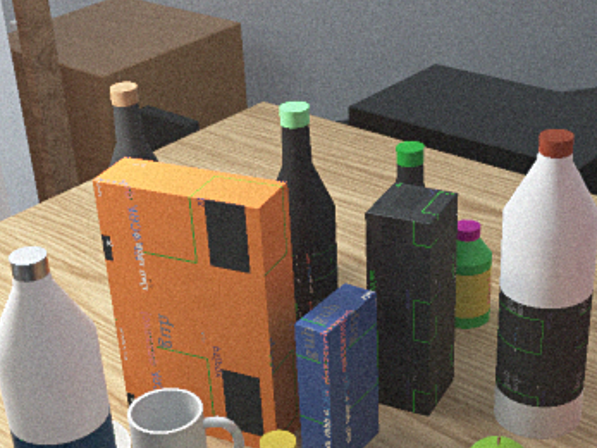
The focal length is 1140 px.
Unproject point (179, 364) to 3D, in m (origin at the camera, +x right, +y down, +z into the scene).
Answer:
(-0.121, 0.143, 1.151)

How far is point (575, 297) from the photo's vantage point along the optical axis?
42.48 inches

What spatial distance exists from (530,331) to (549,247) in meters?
0.09

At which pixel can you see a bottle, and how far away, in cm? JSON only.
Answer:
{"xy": [546, 295], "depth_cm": 107.4}

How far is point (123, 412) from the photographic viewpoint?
1224 mm

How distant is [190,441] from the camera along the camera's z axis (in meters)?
1.06

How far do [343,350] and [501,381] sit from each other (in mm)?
188

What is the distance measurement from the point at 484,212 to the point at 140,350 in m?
0.62

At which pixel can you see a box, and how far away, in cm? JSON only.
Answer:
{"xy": [338, 378], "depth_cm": 107.1}

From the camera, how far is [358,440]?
113.7 centimetres

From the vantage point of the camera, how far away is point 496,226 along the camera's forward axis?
61.44 inches

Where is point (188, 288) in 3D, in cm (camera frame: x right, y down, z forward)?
(-10.7, 6.3, 109.9)

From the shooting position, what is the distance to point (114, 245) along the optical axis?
3.666 feet

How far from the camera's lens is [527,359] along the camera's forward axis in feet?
3.65

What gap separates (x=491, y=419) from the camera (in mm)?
1183
